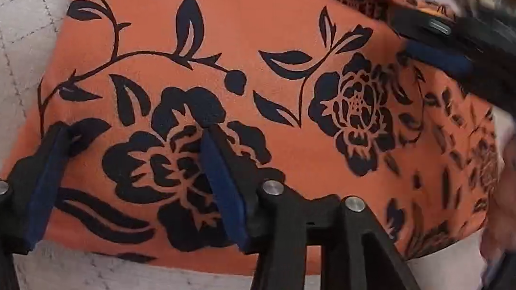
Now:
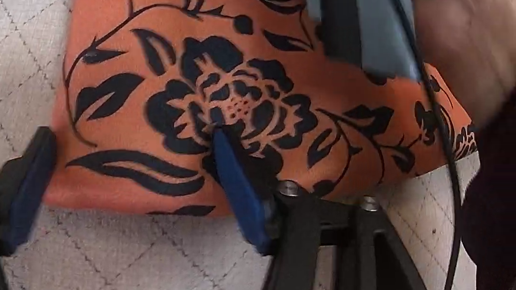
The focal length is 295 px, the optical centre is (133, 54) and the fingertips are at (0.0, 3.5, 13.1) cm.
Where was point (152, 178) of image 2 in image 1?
[98, 223]
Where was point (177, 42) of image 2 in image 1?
[154, 93]
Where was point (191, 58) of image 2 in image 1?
[168, 109]
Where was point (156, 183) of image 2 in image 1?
[100, 228]
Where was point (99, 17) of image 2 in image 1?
[82, 51]
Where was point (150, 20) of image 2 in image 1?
[131, 68]
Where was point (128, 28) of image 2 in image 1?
[108, 72]
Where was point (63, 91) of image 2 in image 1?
[37, 119]
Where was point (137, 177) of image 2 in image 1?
[85, 219]
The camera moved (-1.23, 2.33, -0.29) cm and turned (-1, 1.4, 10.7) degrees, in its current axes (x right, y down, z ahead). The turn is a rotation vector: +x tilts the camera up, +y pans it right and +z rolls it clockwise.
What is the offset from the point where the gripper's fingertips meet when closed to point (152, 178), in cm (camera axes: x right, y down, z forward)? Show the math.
In image 1: (98, 223)
Lens distortion: too large to triangulate
Depth by eye: about 11.2 cm
Right of the camera: about 0.8 cm
Down from the camera: about 5.1 cm
From the fingertips = (right, down, depth) - fingertips = (0.8, 5.1, 11.2) - (0.0, 3.5, 13.1) = (0.8, 1.6, -1.9) cm
Between the fingers? maybe
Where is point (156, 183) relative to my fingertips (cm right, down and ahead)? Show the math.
In image 1: (100, 228)
Lens distortion: too large to triangulate
Depth by eye: about 11.2 cm
Right of the camera: about 1.0 cm
Down from the camera: about 5.3 cm
From the fingertips = (right, down, depth) - fingertips = (1.0, 5.3, 11.2) - (0.0, 3.5, 13.1) = (1.0, 1.8, -1.9) cm
Between the fingers? maybe
